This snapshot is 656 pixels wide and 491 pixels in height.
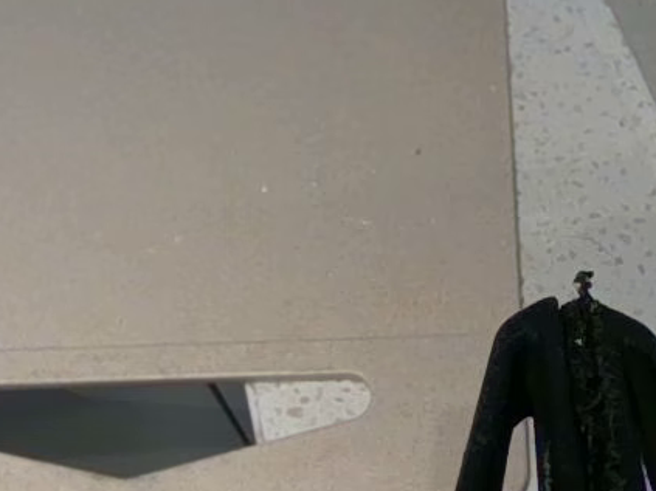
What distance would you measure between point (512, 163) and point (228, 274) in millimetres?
114

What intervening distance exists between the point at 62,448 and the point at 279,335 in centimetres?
8.5

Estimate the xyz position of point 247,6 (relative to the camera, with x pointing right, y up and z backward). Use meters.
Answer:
(-0.032, 0.096, -0.432)

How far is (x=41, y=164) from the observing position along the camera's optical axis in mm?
404

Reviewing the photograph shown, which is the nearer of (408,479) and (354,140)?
(408,479)

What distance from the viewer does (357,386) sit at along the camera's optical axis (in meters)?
0.339

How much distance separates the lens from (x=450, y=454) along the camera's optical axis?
300 millimetres

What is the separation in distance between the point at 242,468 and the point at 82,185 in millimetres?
140

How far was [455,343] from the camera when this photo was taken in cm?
34.0

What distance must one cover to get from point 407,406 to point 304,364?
41 millimetres

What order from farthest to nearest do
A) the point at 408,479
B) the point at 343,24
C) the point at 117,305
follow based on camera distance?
the point at 343,24 → the point at 117,305 → the point at 408,479

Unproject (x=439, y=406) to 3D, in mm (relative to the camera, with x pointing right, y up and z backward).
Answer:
(36, -53, -322)

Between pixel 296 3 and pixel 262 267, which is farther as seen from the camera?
pixel 296 3

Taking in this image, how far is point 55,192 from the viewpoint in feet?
1.298

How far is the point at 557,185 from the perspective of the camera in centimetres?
37.2

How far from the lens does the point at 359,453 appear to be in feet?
1.010

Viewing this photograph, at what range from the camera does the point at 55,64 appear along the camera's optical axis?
42.9 centimetres

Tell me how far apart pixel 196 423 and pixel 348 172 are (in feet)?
0.357

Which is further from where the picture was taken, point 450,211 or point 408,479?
point 450,211

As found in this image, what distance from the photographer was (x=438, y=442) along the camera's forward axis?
1.006 ft

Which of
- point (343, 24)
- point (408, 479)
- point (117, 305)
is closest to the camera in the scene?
point (408, 479)

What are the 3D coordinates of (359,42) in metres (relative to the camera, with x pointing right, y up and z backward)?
(0.013, 0.080, -0.416)

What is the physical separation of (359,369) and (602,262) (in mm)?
96
